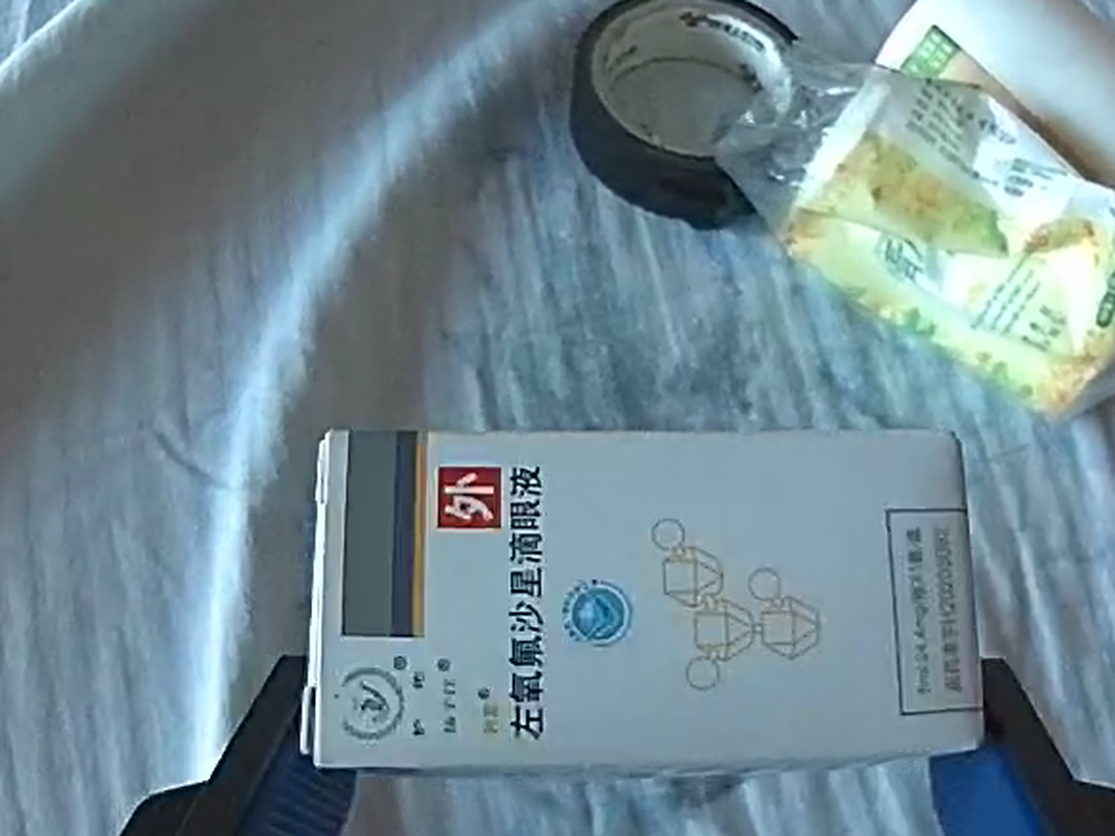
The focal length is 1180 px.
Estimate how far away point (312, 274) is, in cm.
23.8
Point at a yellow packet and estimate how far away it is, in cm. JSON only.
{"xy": [978, 253], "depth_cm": 22.3}
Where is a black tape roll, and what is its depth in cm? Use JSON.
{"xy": [681, 100], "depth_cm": 26.5}
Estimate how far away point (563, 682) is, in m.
0.098
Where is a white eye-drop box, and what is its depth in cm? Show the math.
Pixel: (643, 597)
Edges: (310, 603), (974, 603)
Span in the image = 974 - 310 = 664 px
True span ~ 5.9 cm
Distance from the camera = focal length * true span / span in the image = 1180 * 5.9 / 664 = 10.5 cm
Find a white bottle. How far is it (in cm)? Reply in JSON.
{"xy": [1093, 138], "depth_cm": 22.6}
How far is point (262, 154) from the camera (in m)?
0.257
